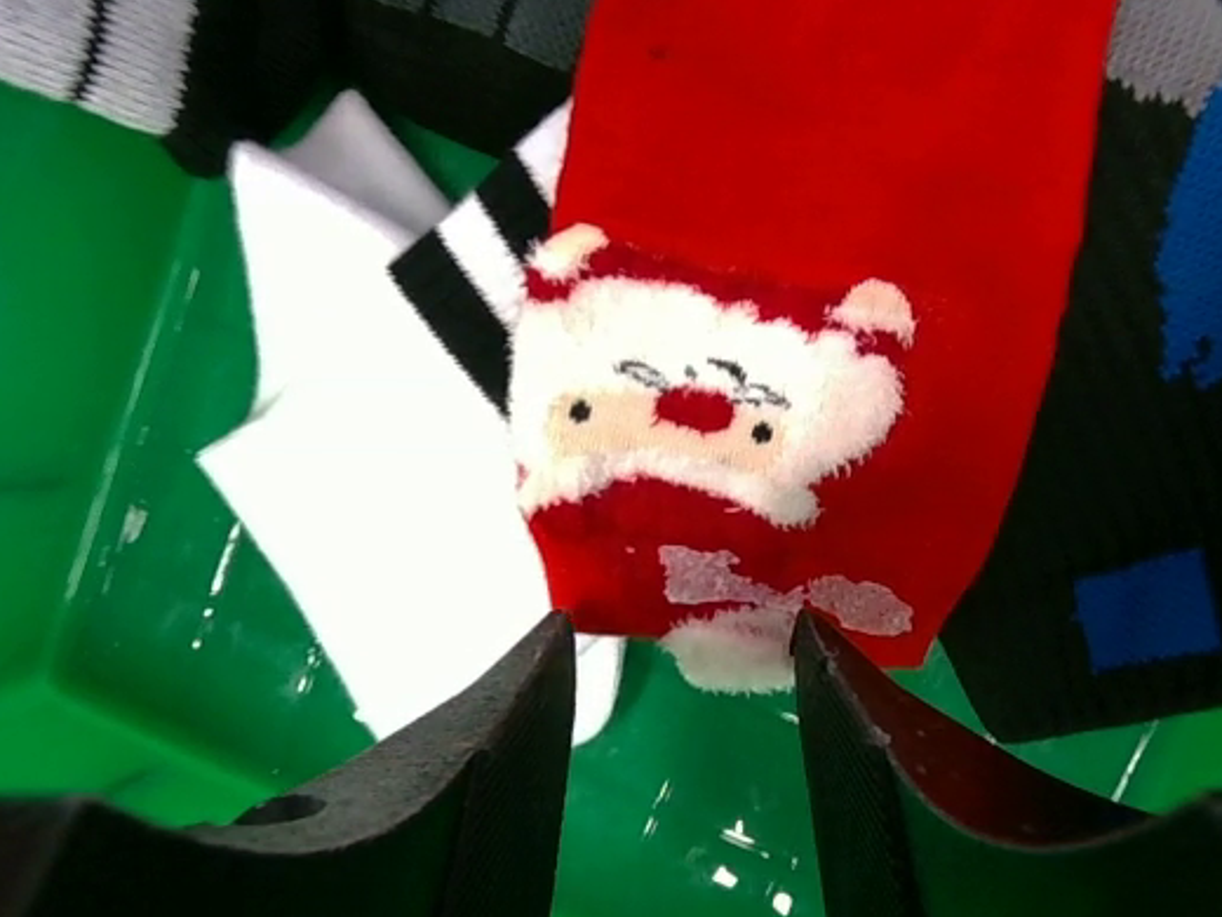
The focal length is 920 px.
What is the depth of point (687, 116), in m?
0.128
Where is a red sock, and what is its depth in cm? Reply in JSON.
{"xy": [779, 377], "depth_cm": 13.9}
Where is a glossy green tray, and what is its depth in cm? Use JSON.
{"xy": [137, 664], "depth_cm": 19.5}
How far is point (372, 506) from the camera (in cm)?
16.4
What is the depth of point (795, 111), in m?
0.127
